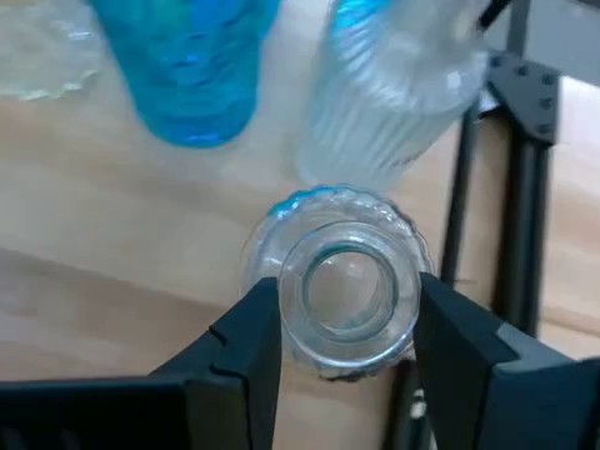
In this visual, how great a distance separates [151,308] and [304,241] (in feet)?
0.492

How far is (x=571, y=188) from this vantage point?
28.7 centimetres

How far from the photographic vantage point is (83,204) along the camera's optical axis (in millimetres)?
196

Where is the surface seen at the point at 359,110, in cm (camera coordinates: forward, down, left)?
(14.1, -4.0, -2.1)

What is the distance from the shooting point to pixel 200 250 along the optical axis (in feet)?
0.648

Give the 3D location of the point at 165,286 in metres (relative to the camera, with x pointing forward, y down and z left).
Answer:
(0.191, 0.029, 0.063)

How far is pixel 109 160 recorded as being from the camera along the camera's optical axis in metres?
0.203

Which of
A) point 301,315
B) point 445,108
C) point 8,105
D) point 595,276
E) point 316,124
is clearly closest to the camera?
point 301,315

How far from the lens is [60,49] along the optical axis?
215 millimetres

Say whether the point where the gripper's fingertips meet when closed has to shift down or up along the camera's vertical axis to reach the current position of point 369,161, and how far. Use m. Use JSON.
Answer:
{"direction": "up", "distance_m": 0.045}

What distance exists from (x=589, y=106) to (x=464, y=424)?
33.2 cm

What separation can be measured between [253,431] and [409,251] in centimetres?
6.6

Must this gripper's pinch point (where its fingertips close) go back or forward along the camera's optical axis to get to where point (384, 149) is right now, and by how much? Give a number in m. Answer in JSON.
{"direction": "forward", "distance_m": 0.049}

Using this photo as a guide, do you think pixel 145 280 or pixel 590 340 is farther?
pixel 590 340

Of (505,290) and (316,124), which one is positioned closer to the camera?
(316,124)

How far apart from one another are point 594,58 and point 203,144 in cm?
182.8

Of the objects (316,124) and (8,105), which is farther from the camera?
(8,105)

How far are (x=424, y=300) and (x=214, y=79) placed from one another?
0.117 m

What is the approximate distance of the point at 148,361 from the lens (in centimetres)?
22.2

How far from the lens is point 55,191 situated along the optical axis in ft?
0.643

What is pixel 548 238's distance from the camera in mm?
274

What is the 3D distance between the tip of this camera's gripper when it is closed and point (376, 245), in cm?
1.6

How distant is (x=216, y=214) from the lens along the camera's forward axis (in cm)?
20.3

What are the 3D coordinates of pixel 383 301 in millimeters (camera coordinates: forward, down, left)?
(109, 21, -22)

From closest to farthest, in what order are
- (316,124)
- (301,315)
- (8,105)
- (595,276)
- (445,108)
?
(301,315) < (445,108) < (316,124) < (8,105) < (595,276)

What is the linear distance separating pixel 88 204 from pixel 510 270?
9.47 inches

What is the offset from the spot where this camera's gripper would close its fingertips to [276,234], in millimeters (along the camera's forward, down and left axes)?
(9, -16, 19)
